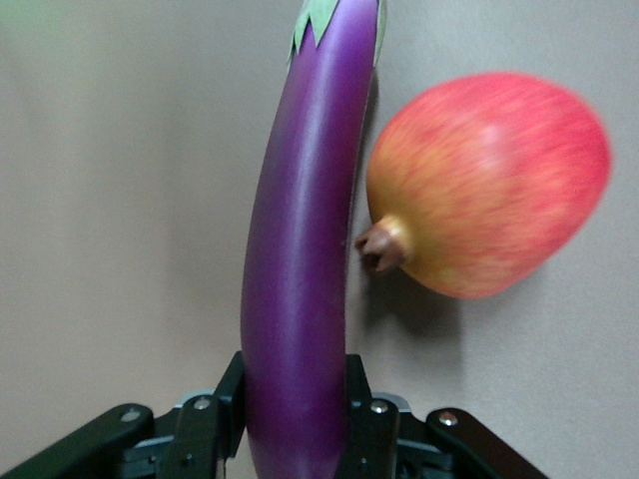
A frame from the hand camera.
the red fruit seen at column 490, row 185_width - 7 centimeters
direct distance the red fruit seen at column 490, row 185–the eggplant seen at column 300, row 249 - 6 centimeters
